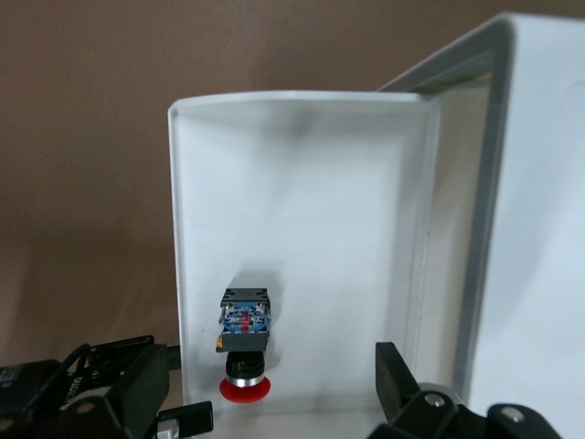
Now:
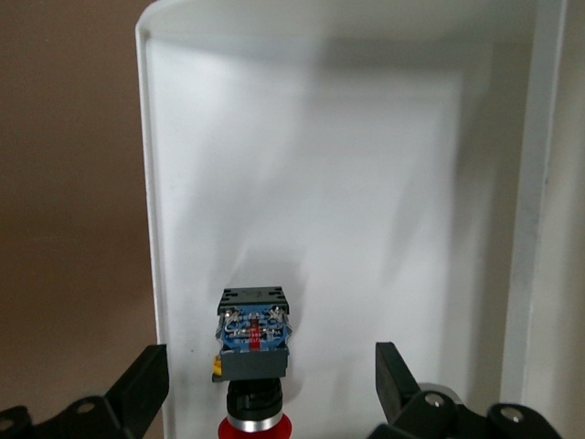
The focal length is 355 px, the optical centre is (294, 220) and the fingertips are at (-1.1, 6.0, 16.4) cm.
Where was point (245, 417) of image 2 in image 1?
[237, 376]
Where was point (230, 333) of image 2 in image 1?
[228, 320]
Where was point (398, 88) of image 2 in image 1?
[356, 148]
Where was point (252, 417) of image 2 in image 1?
[242, 377]
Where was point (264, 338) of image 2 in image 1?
[251, 324]
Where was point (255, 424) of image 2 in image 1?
[244, 382]
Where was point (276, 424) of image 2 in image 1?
[259, 382]
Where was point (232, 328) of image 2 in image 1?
[230, 317]
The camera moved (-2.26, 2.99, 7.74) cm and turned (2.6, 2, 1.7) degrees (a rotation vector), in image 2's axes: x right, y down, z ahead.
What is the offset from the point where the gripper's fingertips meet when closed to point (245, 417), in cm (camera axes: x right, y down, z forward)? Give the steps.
In image 1: (237, 376)
Lens distortion: small
Without the rotation = (237, 376) rotated by (-2.6, -2, -1.7) degrees = (228, 399)
Shift in y = 399 - 417 = -18 px
Pixels from centre = 399 - 220 = 179 px
Depth = (focal length * move down - pixels from centre * move ahead) / shift = (355 * 2.99 - 179 * 7.74) / (-18) = (1061.45 - 1385.46) / (-18) = -324.01 / (-18) = 18.0 cm
Right of the camera = (x - centre x) * depth / focal length = (245 - 294) * 18.0 / 355 = -2.5 cm
Down from the camera = (y - centre y) * depth / focal length = (417 - 220) * 18.0 / 355 = 10.0 cm
Offset = (right, down, depth) - fingertips = (-2.5, 10.0, 18.0) - (-1.1, 6.0, 16.4) = (-1.4, 4.0, 1.6) cm
Between the fingers? no
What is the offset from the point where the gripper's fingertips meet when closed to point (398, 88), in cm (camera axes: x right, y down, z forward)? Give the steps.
In image 1: (356, 148)
Lens distortion: small
Without the rotation = (356, 148) rotated by (-2.6, -2, -1.7) degrees = (341, 163)
Shift in y = 163 - 88 = 75 px
Pixels from centre = 163 - 220 = -57 px
Depth = (focal length * move down - pixels from centre * move ahead) / shift = (355 * 2.99 - (-57) * 7.74) / 75 = (1061.45 - (-441.18)) / 75 = 1502.63 / 75 = 20.0 cm
Right of the camera = (x - centre x) * depth / focal length = (398 - 294) * 20.0 / 355 = 5.9 cm
Down from the camera = (y - centre y) * depth / focal length = (88 - 220) * 20.0 / 355 = -7.4 cm
Offset = (right, down, depth) - fingertips = (5.9, -7.4, 20.0) - (-1.1, 6.0, 16.4) = (7.0, -13.4, 3.6) cm
Between the fingers? no
